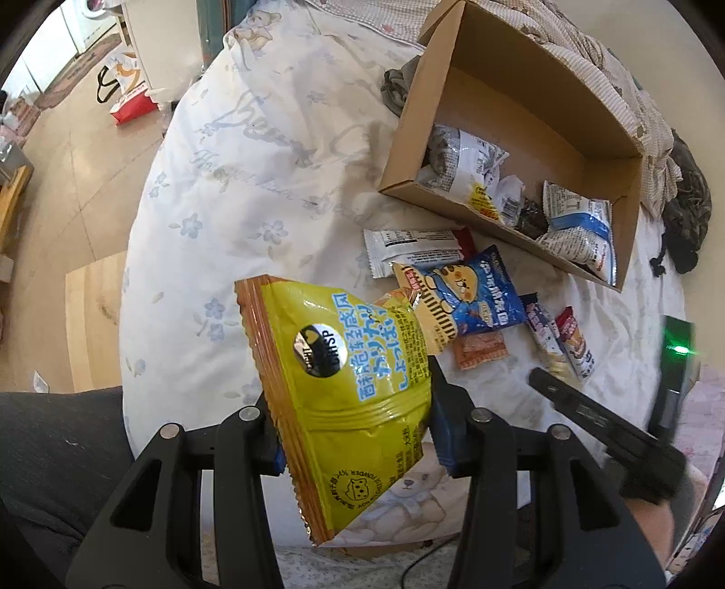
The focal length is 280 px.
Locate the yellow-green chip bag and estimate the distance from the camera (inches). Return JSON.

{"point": [349, 390], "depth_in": 2.8}

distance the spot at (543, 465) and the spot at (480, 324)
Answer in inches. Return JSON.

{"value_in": 6.3}

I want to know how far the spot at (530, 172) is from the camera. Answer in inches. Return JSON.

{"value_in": 10.4}

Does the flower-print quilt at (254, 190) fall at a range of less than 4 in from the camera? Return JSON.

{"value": false}

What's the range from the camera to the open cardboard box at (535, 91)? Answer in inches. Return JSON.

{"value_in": 7.9}

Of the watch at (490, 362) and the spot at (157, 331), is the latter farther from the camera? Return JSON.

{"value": null}

